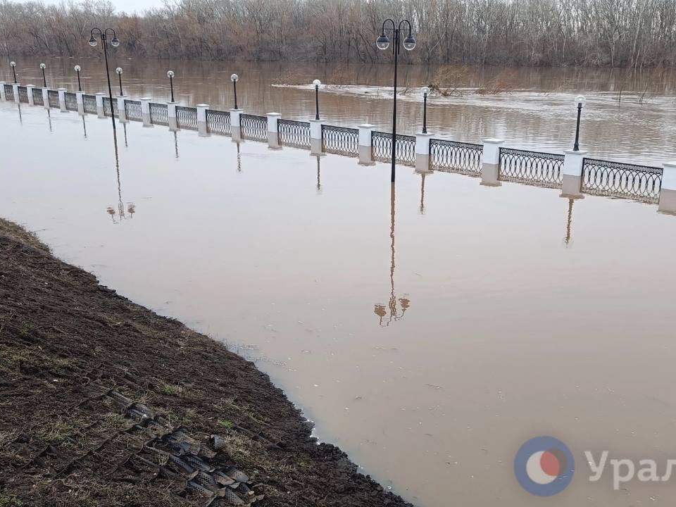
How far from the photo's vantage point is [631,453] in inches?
232

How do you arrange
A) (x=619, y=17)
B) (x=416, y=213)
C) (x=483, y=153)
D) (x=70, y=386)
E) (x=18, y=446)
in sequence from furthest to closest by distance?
(x=619, y=17)
(x=483, y=153)
(x=416, y=213)
(x=70, y=386)
(x=18, y=446)

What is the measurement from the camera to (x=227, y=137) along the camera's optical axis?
24.2 meters

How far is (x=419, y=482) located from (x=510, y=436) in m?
1.08

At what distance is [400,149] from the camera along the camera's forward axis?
21009mm

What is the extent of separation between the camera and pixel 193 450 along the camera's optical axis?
5.19 metres

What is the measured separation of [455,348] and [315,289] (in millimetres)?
2477

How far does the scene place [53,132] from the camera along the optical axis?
24.8 metres

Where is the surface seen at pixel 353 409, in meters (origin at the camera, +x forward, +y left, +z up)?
(6.67, -0.15, -1.54)

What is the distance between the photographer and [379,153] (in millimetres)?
20844

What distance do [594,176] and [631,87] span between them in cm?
4040

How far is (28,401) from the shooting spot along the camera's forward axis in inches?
205

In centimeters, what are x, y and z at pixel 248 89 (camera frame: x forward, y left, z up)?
(5097, 666, 1226)

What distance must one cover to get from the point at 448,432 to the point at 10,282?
17.4 ft

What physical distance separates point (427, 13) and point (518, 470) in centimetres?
7996

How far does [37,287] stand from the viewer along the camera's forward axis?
8210mm

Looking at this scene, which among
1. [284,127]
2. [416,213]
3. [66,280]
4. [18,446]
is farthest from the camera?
[284,127]

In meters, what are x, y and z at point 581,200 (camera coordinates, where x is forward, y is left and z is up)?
(14.85, -5.41, 1.18)

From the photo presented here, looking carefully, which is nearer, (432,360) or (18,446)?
(18,446)

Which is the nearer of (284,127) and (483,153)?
(483,153)

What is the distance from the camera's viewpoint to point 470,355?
768cm

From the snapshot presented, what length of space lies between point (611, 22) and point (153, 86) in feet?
160

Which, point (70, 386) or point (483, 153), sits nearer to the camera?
point (70, 386)
